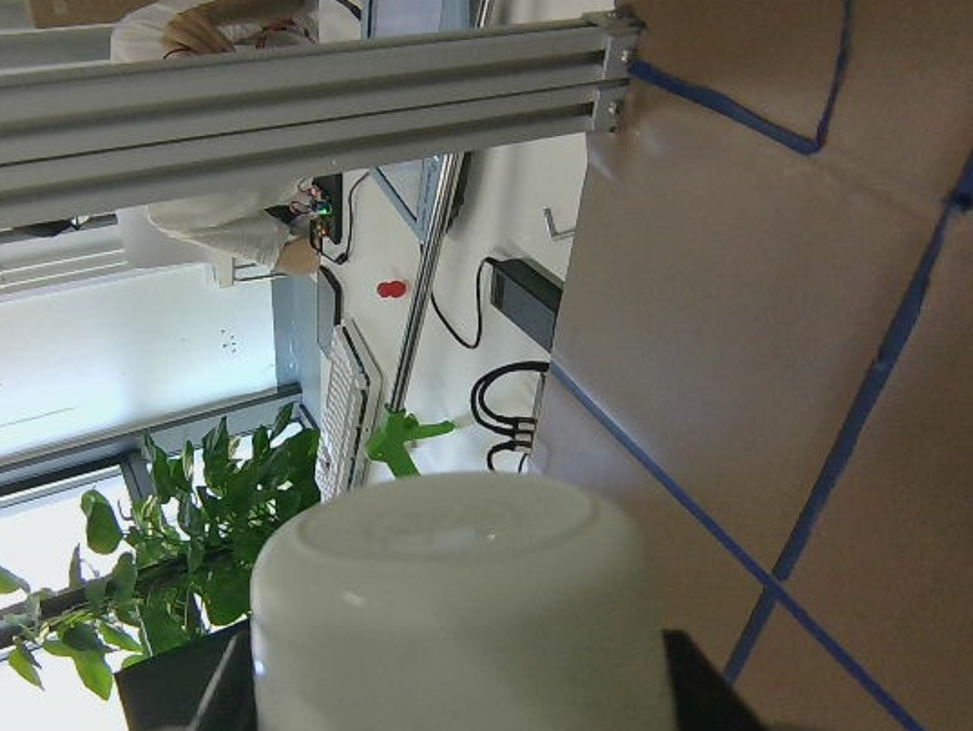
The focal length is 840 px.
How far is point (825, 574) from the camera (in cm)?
47.4
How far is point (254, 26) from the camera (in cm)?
140.4
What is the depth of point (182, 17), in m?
1.37
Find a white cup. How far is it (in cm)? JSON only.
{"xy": [455, 626], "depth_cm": 10.2}
